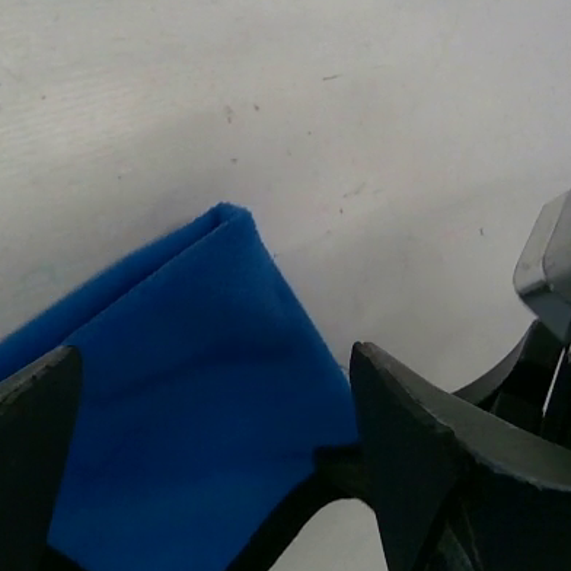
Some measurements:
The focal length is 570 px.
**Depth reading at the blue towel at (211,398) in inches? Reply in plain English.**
That's 9 inches.

